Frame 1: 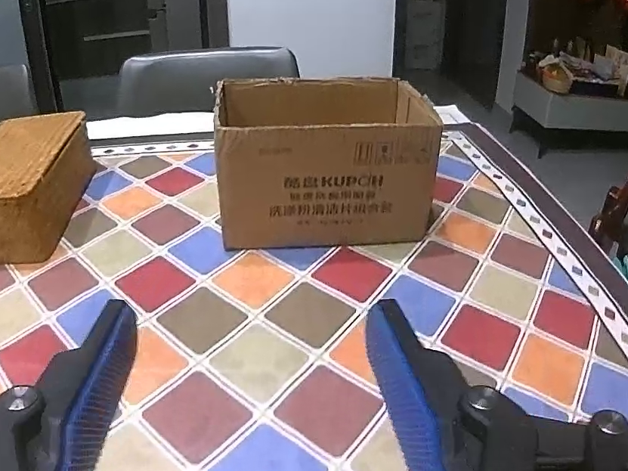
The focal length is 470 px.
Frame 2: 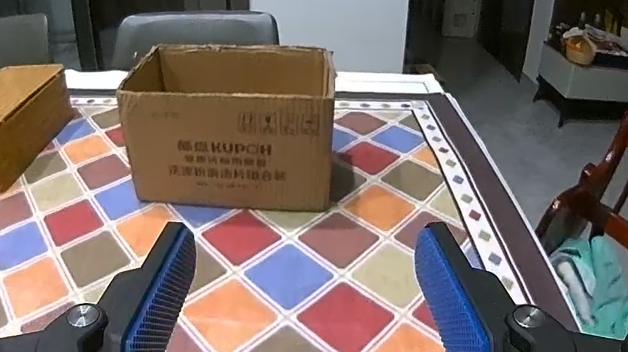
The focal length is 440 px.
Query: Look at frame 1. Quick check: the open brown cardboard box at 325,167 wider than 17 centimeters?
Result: Yes
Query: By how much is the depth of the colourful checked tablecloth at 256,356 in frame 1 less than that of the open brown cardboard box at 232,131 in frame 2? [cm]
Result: 5.9 centimeters
